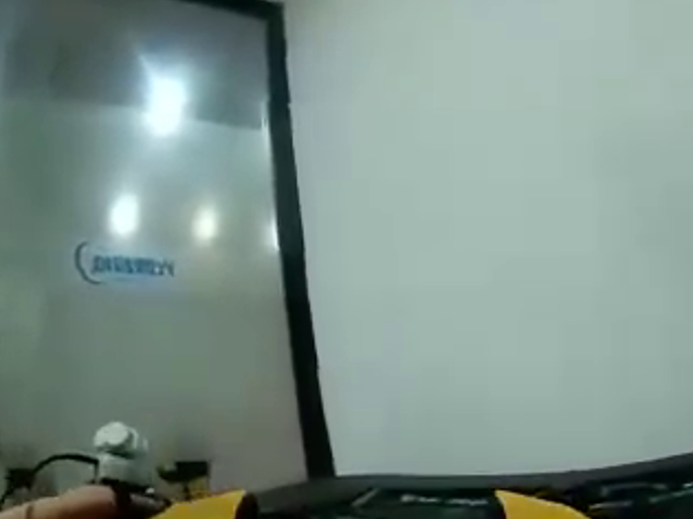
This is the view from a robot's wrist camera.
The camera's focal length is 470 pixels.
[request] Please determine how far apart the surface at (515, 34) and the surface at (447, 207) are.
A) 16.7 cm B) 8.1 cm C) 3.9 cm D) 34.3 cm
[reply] D
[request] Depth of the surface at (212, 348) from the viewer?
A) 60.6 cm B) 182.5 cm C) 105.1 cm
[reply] C
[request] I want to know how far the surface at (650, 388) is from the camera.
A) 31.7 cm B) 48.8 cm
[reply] B
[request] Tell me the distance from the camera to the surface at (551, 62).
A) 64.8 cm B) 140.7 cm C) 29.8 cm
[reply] A
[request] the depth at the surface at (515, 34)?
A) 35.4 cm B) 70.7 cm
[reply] B
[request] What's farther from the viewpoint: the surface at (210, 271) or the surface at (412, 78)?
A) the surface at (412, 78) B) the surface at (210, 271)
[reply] B
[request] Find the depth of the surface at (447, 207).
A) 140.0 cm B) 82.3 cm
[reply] B
